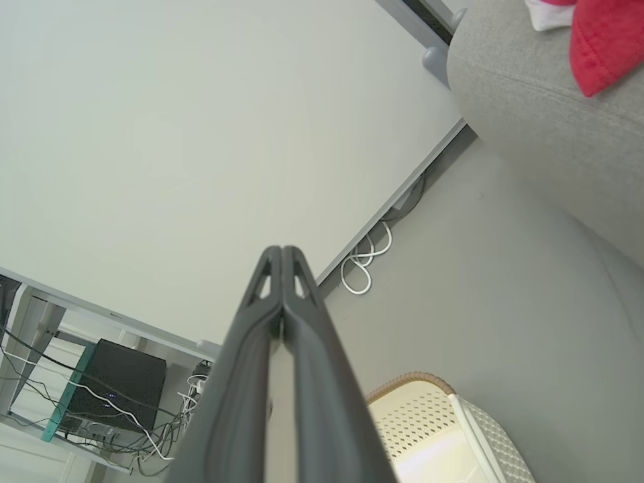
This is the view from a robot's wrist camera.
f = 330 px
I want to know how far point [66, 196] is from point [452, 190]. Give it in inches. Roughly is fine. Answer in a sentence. The distance separating point [66, 196] and point [452, 190] is roughly 34 inches.
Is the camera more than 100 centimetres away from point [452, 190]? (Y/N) N
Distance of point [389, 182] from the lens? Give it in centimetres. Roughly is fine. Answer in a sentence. From the lens, point [389, 182] is about 80 centimetres away.
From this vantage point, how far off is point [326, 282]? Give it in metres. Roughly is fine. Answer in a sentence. Point [326, 282] appears at a camera distance of 1.03 metres.
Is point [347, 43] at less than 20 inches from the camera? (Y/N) N
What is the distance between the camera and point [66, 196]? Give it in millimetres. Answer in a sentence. Seen from the camera, point [66, 196] lies at a depth of 667 millimetres.
